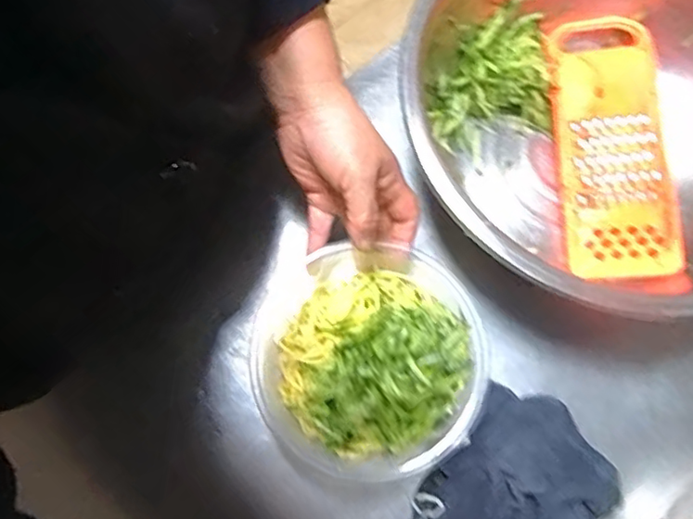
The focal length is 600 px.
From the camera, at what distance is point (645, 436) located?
1.601ft

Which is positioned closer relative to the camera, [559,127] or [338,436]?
[338,436]

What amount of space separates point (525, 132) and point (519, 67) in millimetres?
57

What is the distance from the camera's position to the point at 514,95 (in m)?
0.531

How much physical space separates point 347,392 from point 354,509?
0.114 meters

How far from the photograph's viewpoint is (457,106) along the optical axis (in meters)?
0.539

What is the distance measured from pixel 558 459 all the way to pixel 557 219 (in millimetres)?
207

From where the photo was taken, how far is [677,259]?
0.489 metres

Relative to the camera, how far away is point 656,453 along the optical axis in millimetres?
482

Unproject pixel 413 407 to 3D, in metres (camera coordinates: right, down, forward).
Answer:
(0.047, 0.103, 0.416)

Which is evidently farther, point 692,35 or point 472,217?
point 692,35

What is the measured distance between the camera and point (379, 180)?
1.353 ft

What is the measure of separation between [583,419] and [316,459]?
0.226 meters

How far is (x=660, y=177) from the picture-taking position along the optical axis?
49.5 centimetres

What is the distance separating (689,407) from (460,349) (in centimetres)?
21.7

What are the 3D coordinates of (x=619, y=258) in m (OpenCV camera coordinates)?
(0.226, -0.001, 0.494)

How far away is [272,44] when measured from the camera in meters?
0.387

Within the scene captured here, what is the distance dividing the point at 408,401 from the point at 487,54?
1.049 ft

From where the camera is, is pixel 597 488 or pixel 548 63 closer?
pixel 597 488

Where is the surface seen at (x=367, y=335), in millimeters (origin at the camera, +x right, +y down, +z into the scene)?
(16, 56, 437)

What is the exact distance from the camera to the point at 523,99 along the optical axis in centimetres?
53.4
